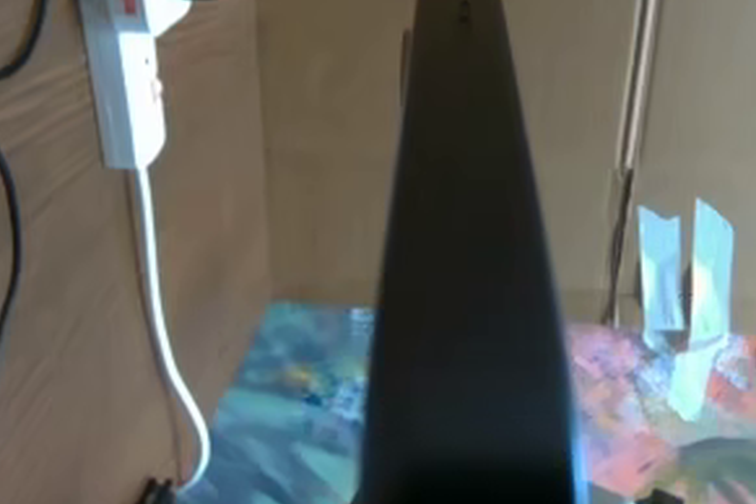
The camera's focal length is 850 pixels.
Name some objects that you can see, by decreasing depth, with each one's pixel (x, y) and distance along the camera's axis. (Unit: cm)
1. masking tape strip: [689, 375], 114.9 cm
2. masking tape strip: [661, 245], 106.0 cm
3. masking tape strip: [713, 237], 105.2 cm

